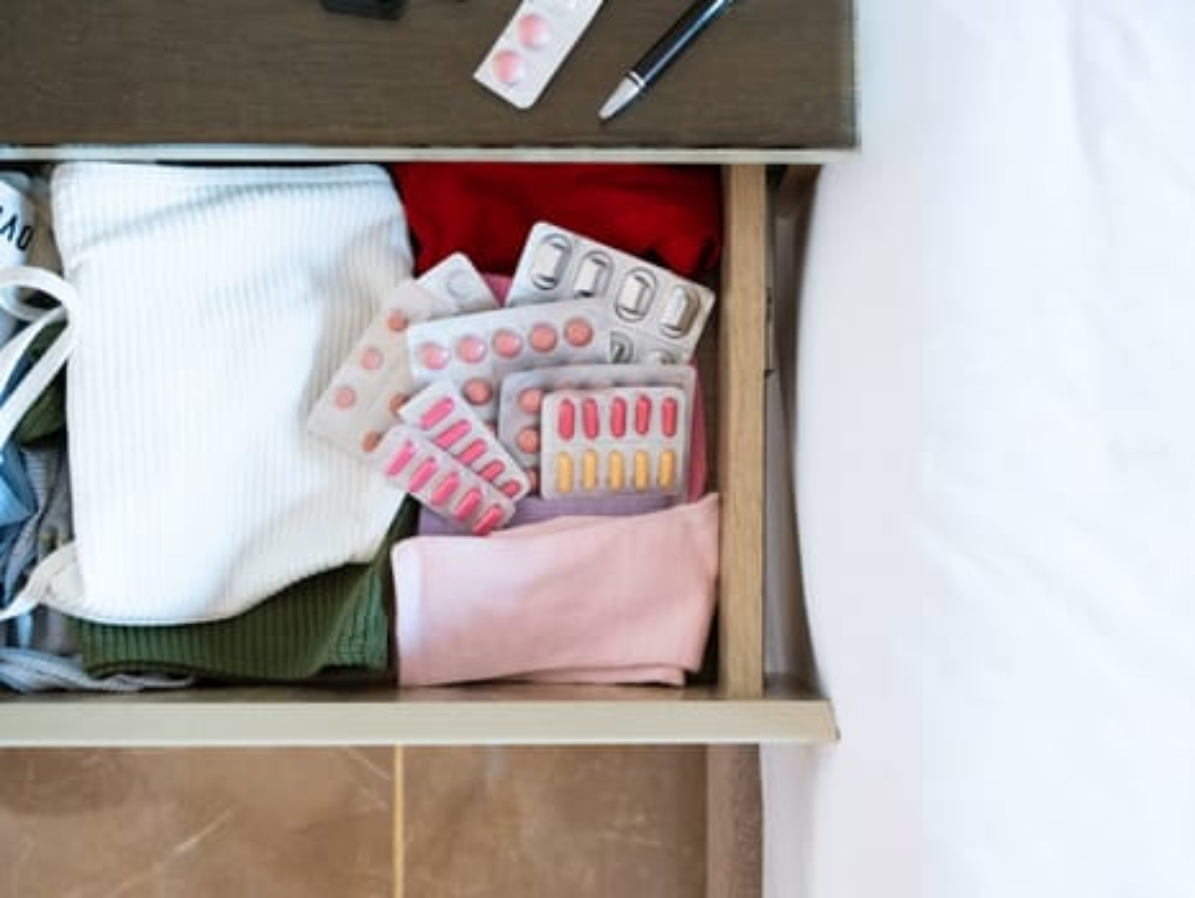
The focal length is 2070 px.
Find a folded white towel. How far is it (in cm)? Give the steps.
Pixel: (211, 381)
Endpoints: (175, 622), (247, 170)
Span in the image = sqrt((247 - 175)^2 + (622 - 170)^2) = 458 px
Physical span: about 24.0 cm
Depth = focal length * physical span / span in the image = 2070 * 24.0 / 458 = 108.5 cm
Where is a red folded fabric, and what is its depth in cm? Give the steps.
Pixel: (562, 201)
Endpoints: (403, 203), (719, 214)
Span in the image = sqrt((719 - 403)^2 + (214 - 203)^2) = 316 px
Physical span: about 17.4 cm
Depth = focal length * physical span / span in the image = 2070 * 17.4 / 316 = 114.0 cm
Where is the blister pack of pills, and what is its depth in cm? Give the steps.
Pixel: (621, 293)
Endpoints: (524, 250), (698, 334)
Span in the image = sqrt((698 - 524)^2 + (334 - 250)^2) = 193 px
Physical span: about 10.5 cm
Depth = focal length * physical span / span in the image = 2070 * 10.5 / 193 = 112.6 cm
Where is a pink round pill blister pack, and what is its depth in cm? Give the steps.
Pixel: (506, 347)
Endpoints: (411, 365), (606, 327)
Span in the image = sqrt((606 - 411)^2 + (365 - 327)^2) = 199 px
Physical span: about 10.7 cm
Depth = focal length * physical span / span in the image = 2070 * 10.7 / 199 = 111.3 cm
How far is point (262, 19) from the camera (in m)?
0.971
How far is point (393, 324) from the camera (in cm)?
111.5
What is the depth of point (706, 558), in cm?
109.8
